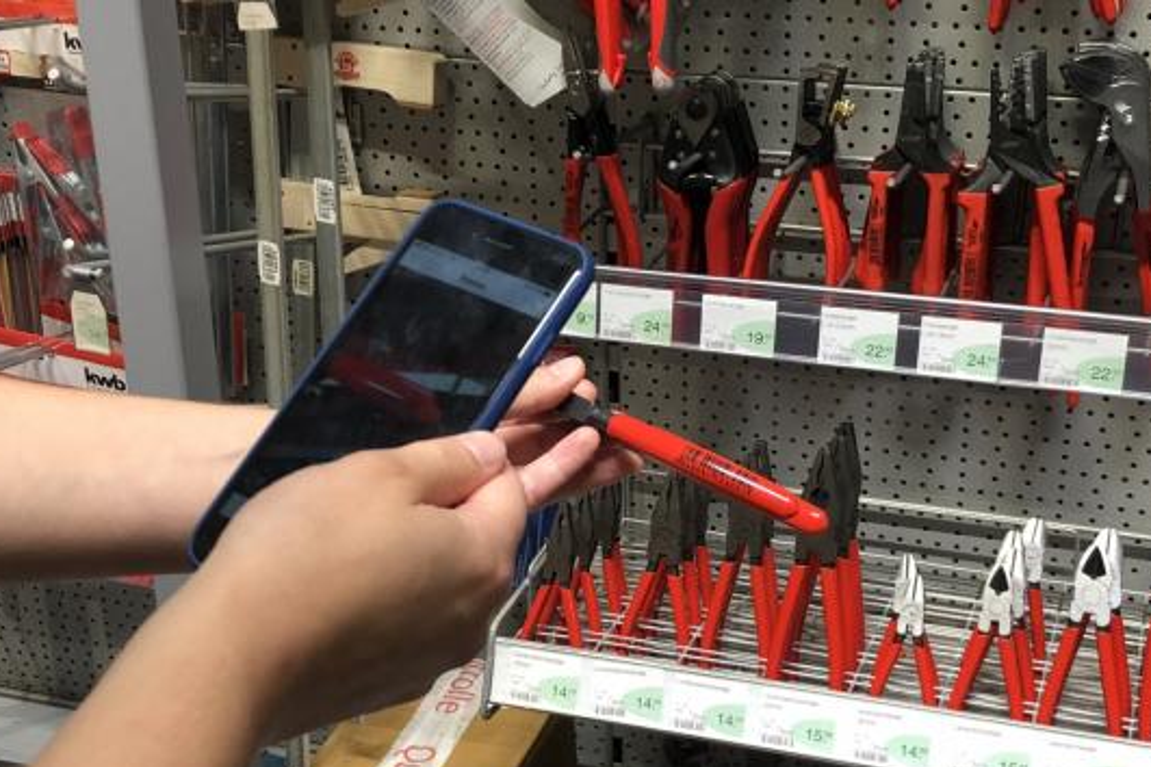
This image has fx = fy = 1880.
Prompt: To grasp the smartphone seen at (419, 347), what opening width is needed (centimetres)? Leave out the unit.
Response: 5.6

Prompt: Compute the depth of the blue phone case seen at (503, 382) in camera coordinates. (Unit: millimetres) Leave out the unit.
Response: 575

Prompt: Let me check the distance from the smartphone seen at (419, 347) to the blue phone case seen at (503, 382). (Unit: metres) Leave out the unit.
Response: 0.031

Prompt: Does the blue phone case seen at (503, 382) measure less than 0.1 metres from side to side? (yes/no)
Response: yes

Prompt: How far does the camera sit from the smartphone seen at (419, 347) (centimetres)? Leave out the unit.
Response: 58.6

